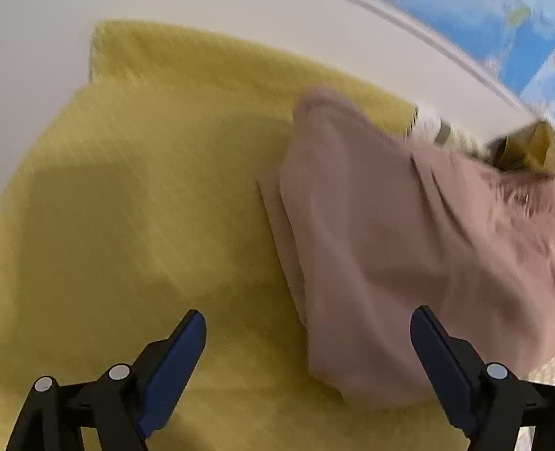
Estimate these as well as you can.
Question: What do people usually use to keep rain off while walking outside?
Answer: An umbrella

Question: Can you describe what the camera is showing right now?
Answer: A crumpled piece of dusty pink fabric lies on the right side of a mustard-yellow surface. Two black gripper fingers reach in from the bottom edge. A pale area shows at the top left, with a blurry blue and white patch at the top right.

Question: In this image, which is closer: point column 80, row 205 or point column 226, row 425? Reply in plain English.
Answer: Point column 226, row 425 is closest.

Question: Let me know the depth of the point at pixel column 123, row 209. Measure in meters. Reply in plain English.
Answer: Close to 0.172 metres.

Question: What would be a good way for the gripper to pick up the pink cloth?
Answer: Pinch a raised fold gently and lift it slowly so it doesn't snag or pull on the surface below.

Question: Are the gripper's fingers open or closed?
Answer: They are open, with a wide gap between them.

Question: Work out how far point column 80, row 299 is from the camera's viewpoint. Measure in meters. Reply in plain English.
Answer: I'd say 0.143 metres.

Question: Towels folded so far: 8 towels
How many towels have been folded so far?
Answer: 8 towels

